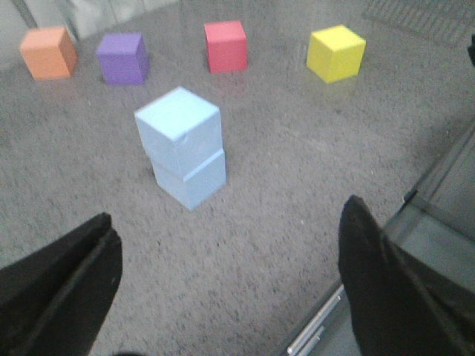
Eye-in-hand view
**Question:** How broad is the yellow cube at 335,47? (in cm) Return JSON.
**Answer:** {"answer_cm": 8.4}

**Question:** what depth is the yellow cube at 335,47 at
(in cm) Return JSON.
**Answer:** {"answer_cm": 54.2}

